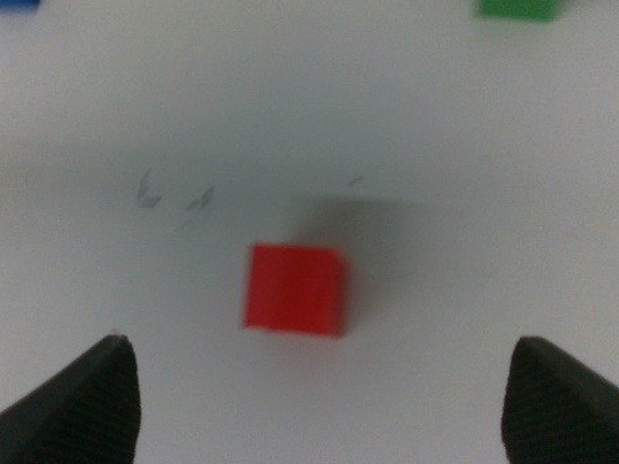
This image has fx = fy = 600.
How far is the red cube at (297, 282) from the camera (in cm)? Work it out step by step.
True span ~ 4.8 cm
Endpoints: (293, 333), (301, 246)
Apparent span = sqrt((301 - 293)**2 + (333 - 246)**2) = 87 px
Distance from the camera = focal length * true span / apparent span = 600 * 4.8 / 87 = 33.1 cm
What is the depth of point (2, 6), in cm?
49.4
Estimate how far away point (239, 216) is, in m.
0.410
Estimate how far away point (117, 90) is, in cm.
45.9
